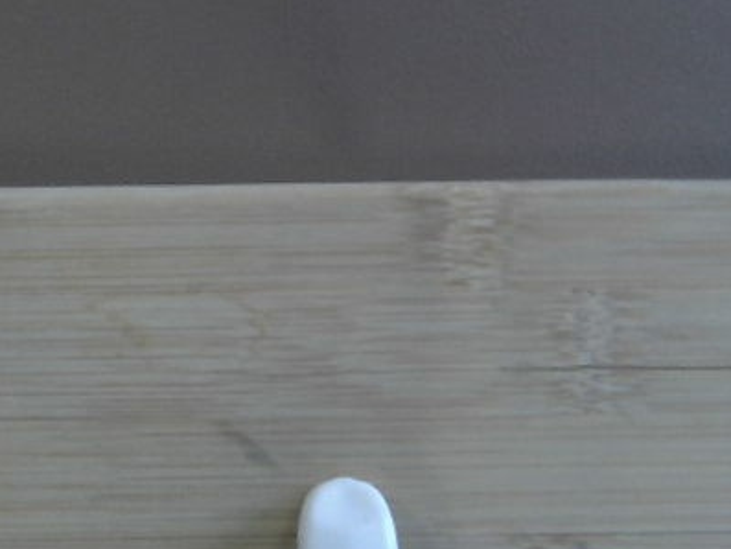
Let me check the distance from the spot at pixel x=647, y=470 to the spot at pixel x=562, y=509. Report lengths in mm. 17
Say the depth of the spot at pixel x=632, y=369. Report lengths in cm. 15.6
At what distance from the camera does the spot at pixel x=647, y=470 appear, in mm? 157
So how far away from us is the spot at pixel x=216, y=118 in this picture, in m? 0.166
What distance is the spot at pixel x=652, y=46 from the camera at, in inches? 6.7
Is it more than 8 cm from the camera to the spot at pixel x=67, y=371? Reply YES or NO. YES
